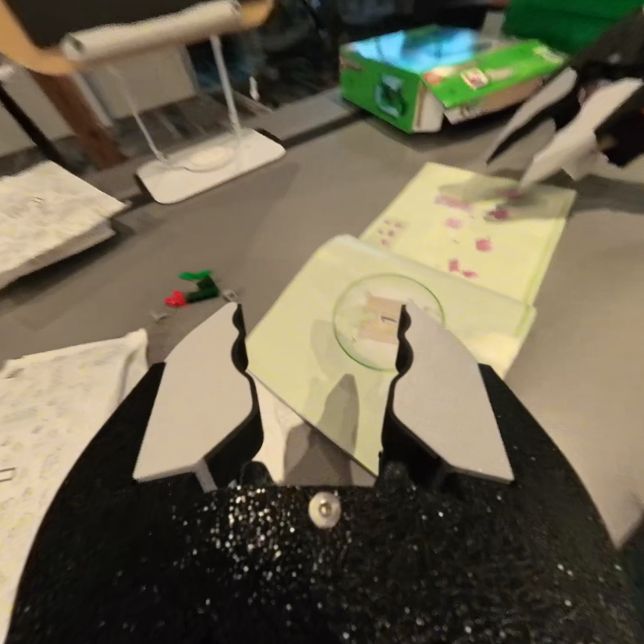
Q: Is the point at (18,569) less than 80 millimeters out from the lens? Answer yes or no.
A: no
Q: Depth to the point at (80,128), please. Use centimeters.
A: approx. 177.2 centimeters
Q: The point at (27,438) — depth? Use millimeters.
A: approx. 188 millimeters
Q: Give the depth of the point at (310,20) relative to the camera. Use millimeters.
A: approx. 2637 millimeters
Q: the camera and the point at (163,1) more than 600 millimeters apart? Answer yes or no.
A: no
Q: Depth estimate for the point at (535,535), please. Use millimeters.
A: approx. 50 millimeters
